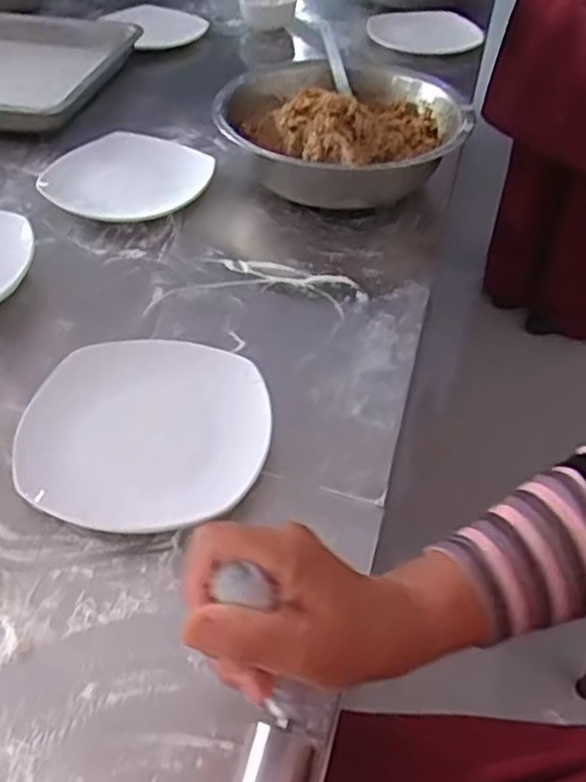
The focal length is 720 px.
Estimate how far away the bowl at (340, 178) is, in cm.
83.4
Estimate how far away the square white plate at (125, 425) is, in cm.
53.5
